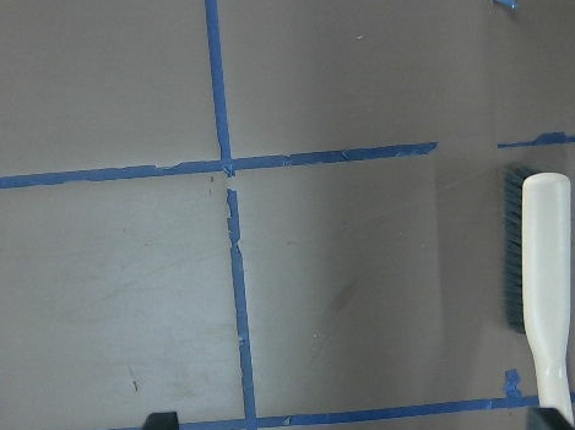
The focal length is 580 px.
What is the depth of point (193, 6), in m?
0.477
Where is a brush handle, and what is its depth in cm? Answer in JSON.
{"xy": [548, 189], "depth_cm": 45.4}
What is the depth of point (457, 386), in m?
0.535
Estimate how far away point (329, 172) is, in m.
0.502
